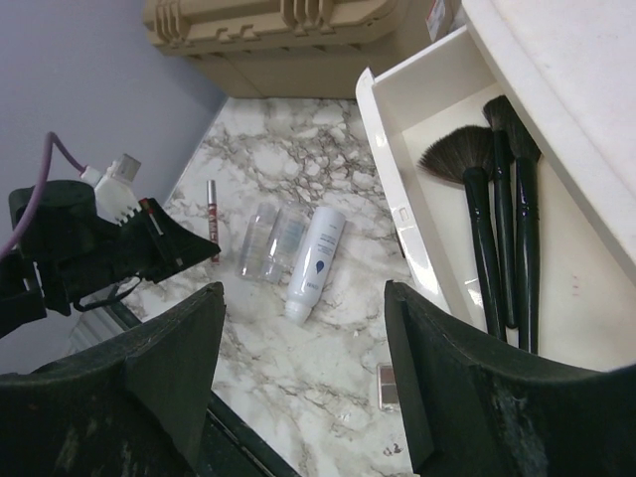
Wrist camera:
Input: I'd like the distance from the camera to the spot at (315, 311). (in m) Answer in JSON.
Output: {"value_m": 0.520}
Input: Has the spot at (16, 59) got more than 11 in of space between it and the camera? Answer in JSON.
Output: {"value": true}
